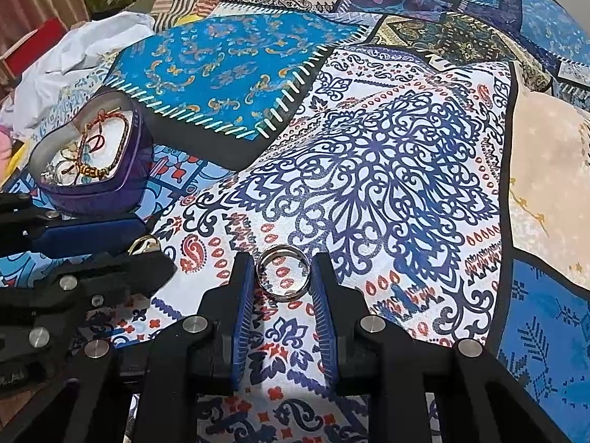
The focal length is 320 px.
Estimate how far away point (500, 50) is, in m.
0.315
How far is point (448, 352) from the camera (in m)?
0.065
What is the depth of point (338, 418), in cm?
8.5
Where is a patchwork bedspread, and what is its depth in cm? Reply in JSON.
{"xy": [439, 127], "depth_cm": 15.8}
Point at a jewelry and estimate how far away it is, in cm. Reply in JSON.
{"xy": [280, 250], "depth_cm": 13.3}
